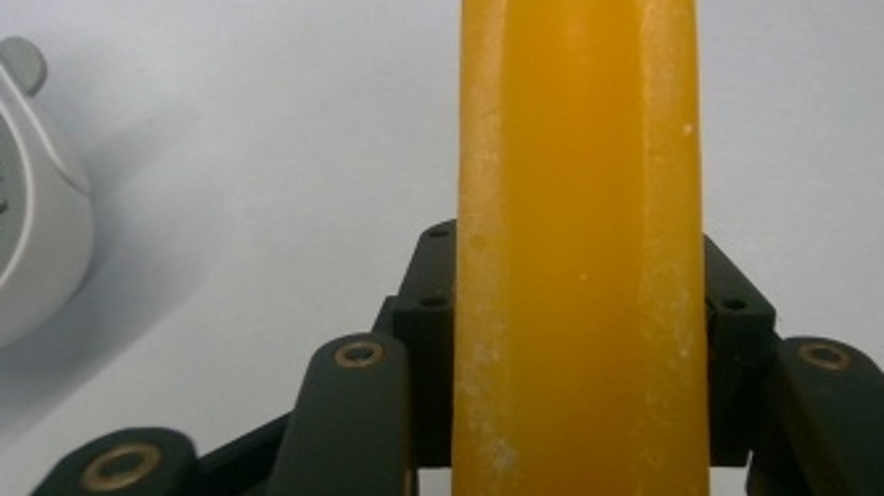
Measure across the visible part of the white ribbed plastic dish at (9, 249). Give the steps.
Real size ≈ 8.5 cm
Edges: (29, 43), (29, 331)
Size in the image = 331 - 43 = 288 px
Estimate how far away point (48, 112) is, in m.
0.209
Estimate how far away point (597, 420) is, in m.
0.071
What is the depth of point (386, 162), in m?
0.215
